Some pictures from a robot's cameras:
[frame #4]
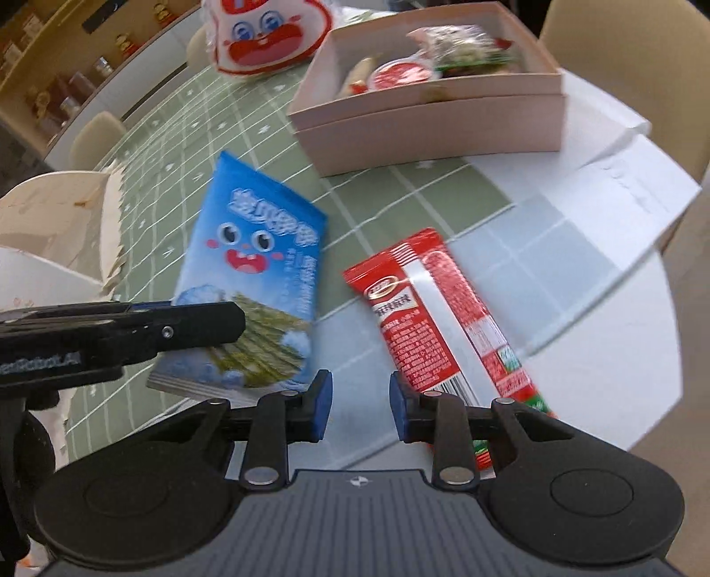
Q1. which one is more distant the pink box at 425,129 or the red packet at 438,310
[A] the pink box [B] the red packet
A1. A

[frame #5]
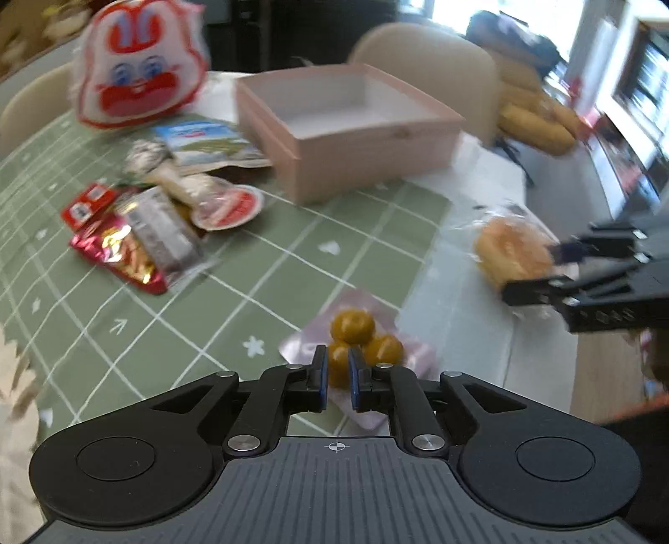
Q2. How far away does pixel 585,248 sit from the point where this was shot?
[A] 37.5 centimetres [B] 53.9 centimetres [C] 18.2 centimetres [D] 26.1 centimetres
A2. C

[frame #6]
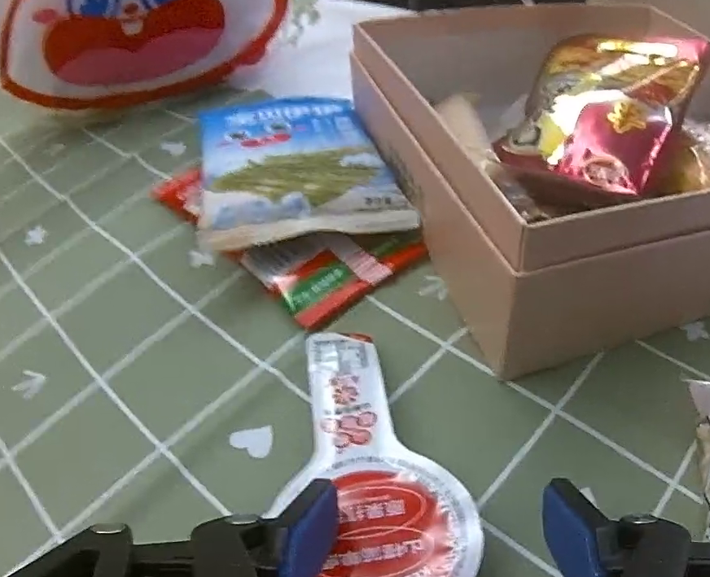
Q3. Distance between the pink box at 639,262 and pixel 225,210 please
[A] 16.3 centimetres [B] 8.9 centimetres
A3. A

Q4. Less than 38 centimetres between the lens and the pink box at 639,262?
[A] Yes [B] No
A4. A

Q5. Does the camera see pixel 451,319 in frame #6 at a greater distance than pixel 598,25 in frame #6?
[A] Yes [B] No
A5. B

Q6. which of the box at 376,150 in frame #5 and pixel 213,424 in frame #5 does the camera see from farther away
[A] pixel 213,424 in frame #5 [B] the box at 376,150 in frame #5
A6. B

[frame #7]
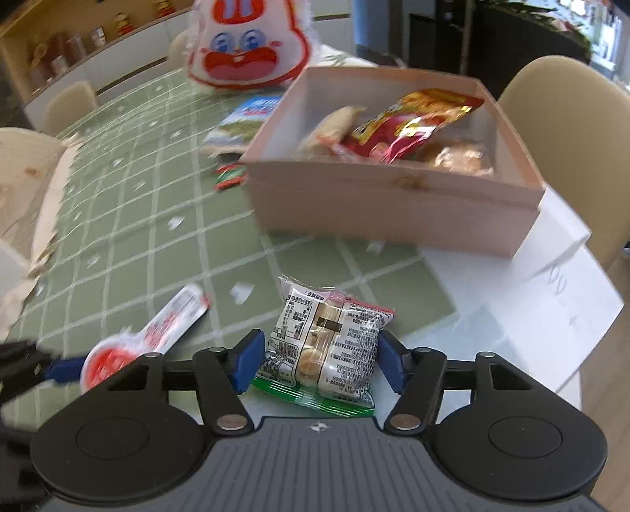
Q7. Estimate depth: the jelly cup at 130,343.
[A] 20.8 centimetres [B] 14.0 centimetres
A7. B

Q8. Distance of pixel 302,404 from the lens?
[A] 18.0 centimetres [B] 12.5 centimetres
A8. B

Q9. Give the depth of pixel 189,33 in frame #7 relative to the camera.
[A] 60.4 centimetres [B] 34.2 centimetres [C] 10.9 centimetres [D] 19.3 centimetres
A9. B

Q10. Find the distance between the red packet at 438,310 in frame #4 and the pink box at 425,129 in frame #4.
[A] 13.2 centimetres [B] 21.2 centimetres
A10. A

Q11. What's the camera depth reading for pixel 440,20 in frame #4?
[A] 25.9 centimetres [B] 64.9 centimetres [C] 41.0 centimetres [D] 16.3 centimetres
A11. A

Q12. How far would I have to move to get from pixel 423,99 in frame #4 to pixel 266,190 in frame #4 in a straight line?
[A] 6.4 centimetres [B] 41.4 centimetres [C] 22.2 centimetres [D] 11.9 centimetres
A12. D

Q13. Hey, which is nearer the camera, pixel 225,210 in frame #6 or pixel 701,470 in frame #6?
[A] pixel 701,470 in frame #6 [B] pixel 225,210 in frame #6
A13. A

